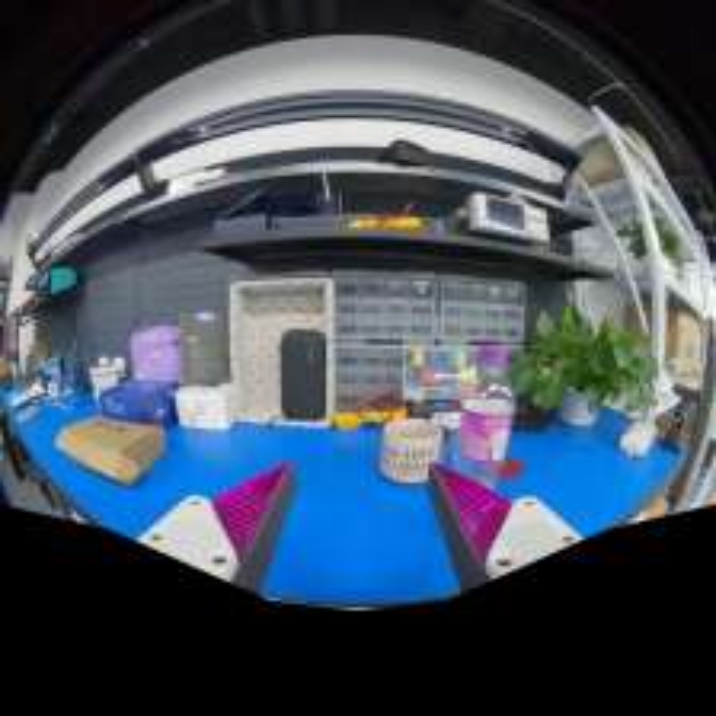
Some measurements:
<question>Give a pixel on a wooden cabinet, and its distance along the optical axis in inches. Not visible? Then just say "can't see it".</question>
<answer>can't see it</answer>
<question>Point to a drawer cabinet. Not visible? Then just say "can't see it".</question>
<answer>x=385, y=337</answer>
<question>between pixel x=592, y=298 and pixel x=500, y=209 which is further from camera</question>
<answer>pixel x=592, y=298</answer>
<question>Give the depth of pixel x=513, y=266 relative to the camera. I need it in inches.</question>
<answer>31.3 inches</answer>
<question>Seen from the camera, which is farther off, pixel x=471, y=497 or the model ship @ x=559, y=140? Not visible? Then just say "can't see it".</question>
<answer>can't see it</answer>
